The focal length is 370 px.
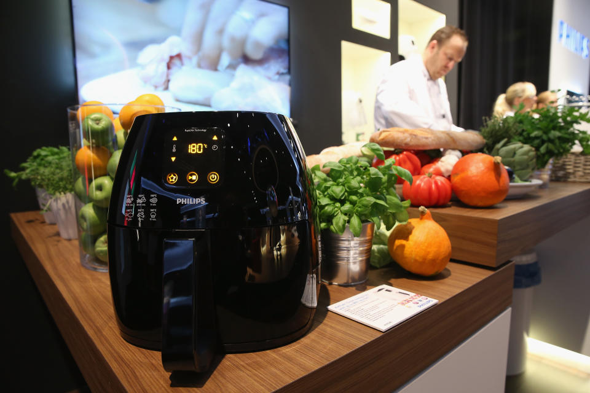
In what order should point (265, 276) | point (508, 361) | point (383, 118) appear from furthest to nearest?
point (383, 118)
point (508, 361)
point (265, 276)

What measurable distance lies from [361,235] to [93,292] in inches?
17.1

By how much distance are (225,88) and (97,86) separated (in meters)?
0.74

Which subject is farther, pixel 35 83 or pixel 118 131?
pixel 35 83

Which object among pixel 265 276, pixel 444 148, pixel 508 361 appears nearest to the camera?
pixel 265 276

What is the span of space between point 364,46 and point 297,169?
3.15 meters

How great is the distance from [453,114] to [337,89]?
2.05m

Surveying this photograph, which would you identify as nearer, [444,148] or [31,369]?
[444,148]

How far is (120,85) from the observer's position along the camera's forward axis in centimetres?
190

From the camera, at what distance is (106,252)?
68 centimetres

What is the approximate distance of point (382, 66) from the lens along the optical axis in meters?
3.47

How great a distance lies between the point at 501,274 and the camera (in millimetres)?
744

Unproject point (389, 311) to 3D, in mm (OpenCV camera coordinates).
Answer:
(131, 160, 522)

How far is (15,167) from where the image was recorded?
66.6 inches

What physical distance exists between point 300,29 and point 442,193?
7.55 ft

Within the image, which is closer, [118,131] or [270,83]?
[118,131]

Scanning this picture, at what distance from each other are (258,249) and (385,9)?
3632mm

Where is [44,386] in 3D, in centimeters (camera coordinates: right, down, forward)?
(-117, 89, 175)

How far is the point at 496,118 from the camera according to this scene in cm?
133

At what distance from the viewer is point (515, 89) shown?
3277 millimetres

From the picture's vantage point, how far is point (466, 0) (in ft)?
14.6

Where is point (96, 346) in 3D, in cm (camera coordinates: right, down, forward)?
(-23, 17, 43)

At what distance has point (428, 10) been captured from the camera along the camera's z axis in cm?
388
